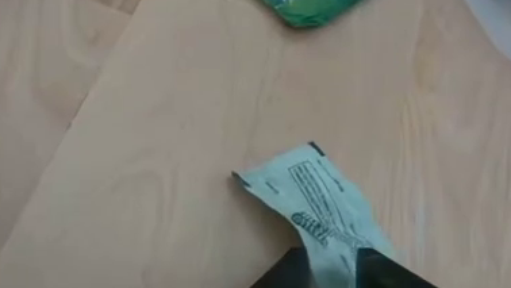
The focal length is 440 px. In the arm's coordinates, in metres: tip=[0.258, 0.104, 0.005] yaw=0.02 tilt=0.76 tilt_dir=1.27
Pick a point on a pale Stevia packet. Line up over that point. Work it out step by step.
Pale Stevia packet: at (311, 195)
Spot straight below the gripper: (321, 268)
Gap right in the picture ~ -0.002 m
Gap up in the picture ~ 0.020 m
Picture right, in the arm's axes = (cos(yaw), sin(yaw)) = (cos(0.02), sin(0.02)) = (1.000, 0.020)
Picture up, in the arm's axes = (-sin(yaw), cos(yaw)) = (-0.020, 1.000)
Move = gap right * picture right + gap up * picture up = -0.002 * (1.000, 0.020) + 0.020 * (-0.020, 1.000) = (-0.002, 0.020) m
New position = tip + move = (0.258, 0.104) + (-0.002, 0.020) = (0.256, 0.124) m
Length of the move = sqrt((-0.002)**2 + 0.020**2) = 0.02010 m
Lined up to begin with (within 0.02 m)? 0.02010 >= 0.02, so no
